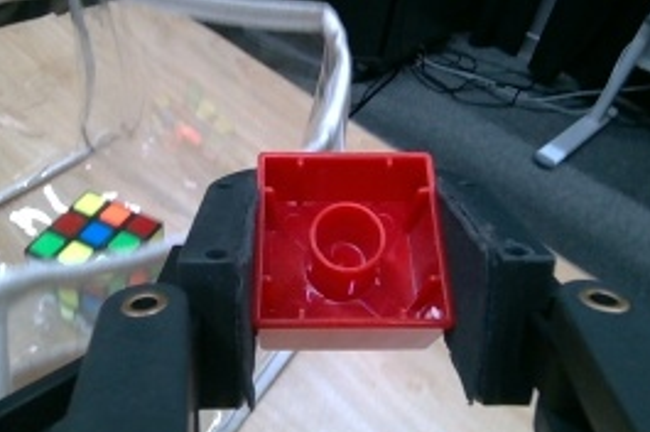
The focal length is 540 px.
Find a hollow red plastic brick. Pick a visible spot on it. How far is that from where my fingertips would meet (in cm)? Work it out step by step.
Where the fingertips would meet: pixel (340, 205), depth ≈ 11.2 cm
Hollow red plastic brick: pixel (351, 285), depth ≈ 9.2 cm
Ahead = object depth − fingertip depth = 9.2 − 11.2 = -2.0 cm
Right of the fingertips ≈ 0.0 cm
Down from the fingertips ≈ 1.3 cm
Distance = √(ahead² + right² + down²) = √((-2.0)² + 0.0² + 1.3²) = 2.4 cm
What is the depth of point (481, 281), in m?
0.074
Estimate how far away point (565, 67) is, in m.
2.008
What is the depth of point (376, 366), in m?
0.334
